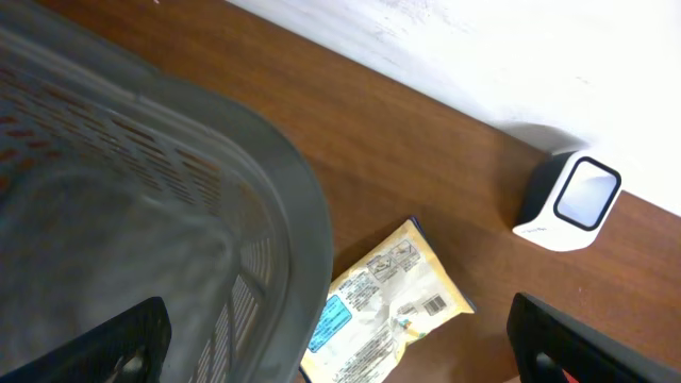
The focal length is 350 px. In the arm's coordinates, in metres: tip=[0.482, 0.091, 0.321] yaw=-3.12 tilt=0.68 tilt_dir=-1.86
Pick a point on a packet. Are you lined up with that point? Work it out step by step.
Packet: at (396, 297)
Where the gripper would land if lowered straight down: (312, 296)
Gap right in the picture ≈ 0.139 m
Gap up in the picture ≈ -0.030 m
Picture right, in the arm's axes = (cos(yaw), sin(yaw)) = (cos(-3.12), sin(-3.12)) = (-1.000, -0.022)
Picture up, in the arm's axes = (-sin(yaw), cos(yaw)) = (0.022, -1.000)
Move = gap right × picture right + gap up × picture up = 0.139 × (-1.000, -0.022) + (-0.030) × (0.022, -1.000) = (-0.140, 0.027) m
Goal = tip + move = (0.482, 0.091) + (-0.140, 0.027) = (0.342, 0.118) m
Distance to move = √((-0.140)² + 0.027²) = 0.143 m
Lined up (within 0.02 m)? 0.143 ≥ 0.02, so no
